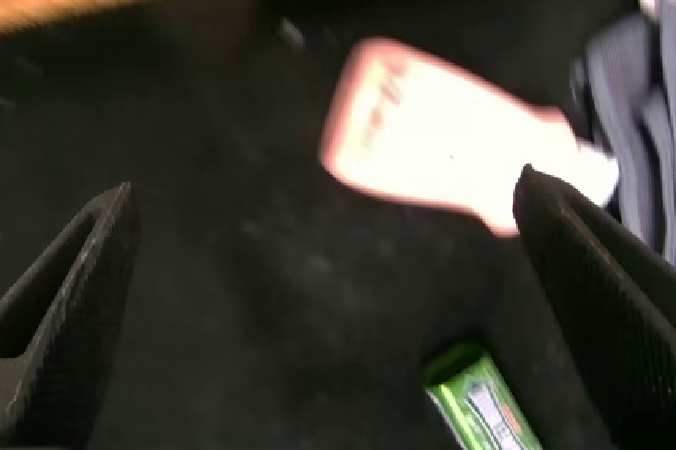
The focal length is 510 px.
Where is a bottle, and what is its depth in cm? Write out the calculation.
Pixel: (446, 141)
Opposite edges: (448, 209), (495, 85)
Size in the image = √((495 − 448)² + (209 − 85)²) = 133 px
Actual size ≈ 5.0 cm
Distance from the camera = focal length × actual size / size in the image = 510 × 5.0 / 133 = 19.2 cm
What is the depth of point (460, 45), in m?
0.211
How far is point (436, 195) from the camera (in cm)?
19.7
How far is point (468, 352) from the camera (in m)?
0.223
